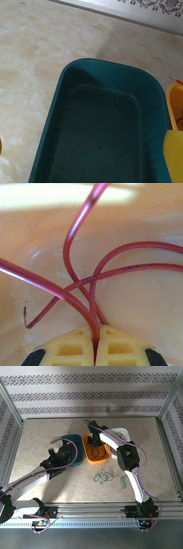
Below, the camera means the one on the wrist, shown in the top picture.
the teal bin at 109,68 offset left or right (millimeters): 46 right
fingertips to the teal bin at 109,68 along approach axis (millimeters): 230
